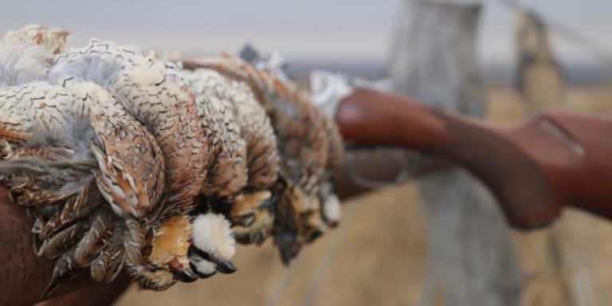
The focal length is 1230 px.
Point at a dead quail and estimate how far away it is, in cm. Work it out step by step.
Position in the image: (176, 143)
Opposite edges: (123, 47), (221, 272)
Size in the image = sqrt((221 - 123)^2 + (272 - 47)^2) = 245 px
True size: about 15.0 cm
Depth = focal length * true size / size in the image = 1230 * 15.0 / 245 = 75.3 cm
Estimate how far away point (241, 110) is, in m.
0.848
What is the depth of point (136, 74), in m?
0.742
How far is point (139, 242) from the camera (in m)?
0.726
